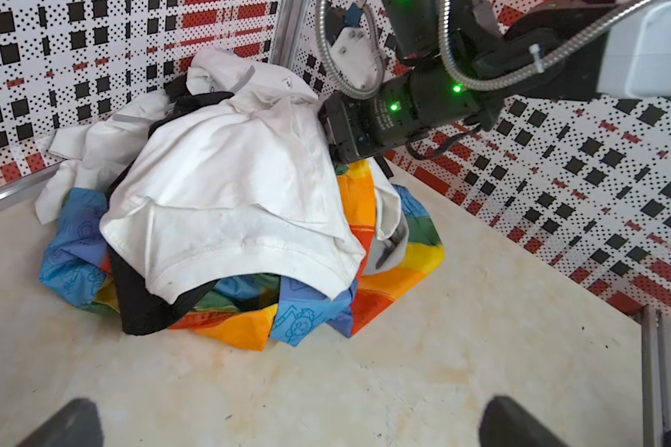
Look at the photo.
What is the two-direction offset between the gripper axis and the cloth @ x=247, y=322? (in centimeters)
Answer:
left by 3.4 cm, down by 17.8 cm
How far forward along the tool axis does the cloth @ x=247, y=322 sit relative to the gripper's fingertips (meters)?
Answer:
0.219 m
